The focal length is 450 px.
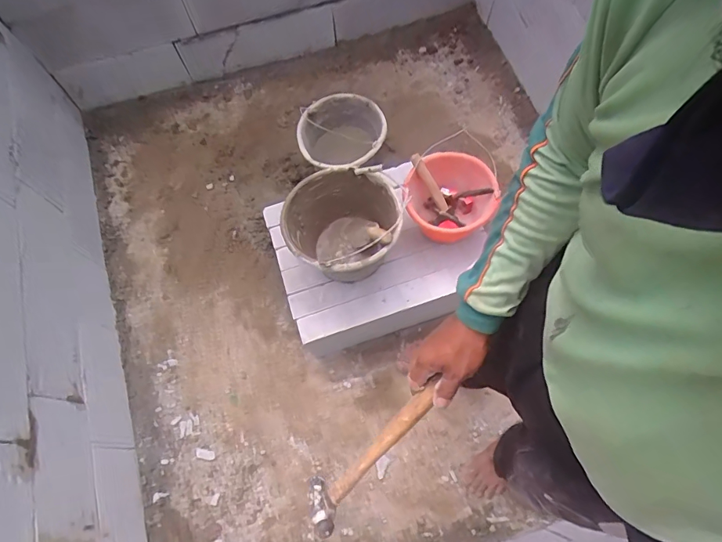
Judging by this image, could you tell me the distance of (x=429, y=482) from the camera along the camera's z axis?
121.2 centimetres

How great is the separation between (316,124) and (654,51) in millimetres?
1292

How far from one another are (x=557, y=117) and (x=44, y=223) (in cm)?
135.2

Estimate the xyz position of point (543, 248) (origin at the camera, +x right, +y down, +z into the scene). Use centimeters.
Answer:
(20.6, -2.5, 50.9)

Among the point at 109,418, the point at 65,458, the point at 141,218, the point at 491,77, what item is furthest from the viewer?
the point at 491,77

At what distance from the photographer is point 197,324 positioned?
1.426m

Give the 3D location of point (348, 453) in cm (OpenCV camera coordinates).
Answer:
(-3.4, 50.3, 124.6)

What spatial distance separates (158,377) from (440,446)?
0.854 m

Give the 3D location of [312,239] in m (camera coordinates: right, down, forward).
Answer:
(-0.134, -0.087, 1.238)

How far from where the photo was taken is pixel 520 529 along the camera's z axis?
1.126 m

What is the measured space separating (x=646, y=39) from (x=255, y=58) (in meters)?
1.853

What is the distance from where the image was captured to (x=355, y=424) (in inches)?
50.17

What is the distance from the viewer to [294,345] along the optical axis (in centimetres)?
139.0

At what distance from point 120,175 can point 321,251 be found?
0.900 m

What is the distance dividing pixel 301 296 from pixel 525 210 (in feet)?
2.762

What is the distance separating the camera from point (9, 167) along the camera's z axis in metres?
1.182

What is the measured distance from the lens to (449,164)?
1206 mm

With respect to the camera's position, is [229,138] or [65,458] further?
[229,138]

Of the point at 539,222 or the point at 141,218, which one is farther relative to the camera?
the point at 141,218

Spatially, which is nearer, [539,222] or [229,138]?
[539,222]

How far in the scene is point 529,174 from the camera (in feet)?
1.579

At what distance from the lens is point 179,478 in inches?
48.99

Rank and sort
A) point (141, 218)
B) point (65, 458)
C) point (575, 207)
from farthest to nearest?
point (141, 218), point (65, 458), point (575, 207)
